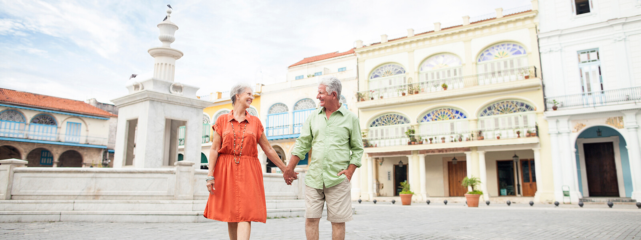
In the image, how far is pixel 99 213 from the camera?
708cm

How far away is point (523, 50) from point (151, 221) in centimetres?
2080

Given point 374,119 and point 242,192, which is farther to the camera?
point 374,119

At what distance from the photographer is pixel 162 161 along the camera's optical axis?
9.07 m

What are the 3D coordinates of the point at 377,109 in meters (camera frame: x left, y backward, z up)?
(-3.59, -25.36, 0.64)

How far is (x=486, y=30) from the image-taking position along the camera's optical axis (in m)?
22.6

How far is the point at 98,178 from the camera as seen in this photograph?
24.6 ft

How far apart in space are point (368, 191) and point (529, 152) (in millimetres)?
9267

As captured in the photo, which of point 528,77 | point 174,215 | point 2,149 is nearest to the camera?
point 174,215

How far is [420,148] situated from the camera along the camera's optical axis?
22875 mm

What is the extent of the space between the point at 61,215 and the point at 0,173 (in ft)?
4.87

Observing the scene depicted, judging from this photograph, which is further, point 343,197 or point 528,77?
point 528,77

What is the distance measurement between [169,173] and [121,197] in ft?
3.15

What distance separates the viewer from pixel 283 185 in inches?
374

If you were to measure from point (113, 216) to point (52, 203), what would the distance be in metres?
1.15

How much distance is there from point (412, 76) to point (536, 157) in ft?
27.0

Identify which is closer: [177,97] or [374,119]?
[177,97]

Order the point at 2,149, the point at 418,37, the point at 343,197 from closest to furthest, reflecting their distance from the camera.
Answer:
1. the point at 343,197
2. the point at 418,37
3. the point at 2,149

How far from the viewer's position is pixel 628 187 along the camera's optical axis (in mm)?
19125

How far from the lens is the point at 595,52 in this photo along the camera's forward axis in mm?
19766

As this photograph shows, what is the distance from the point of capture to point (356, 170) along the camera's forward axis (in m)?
25.5

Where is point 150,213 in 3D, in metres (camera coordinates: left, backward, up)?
(3.02, -7.13, -1.65)

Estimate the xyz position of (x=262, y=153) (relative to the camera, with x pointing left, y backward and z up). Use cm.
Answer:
(415, -2870, -241)
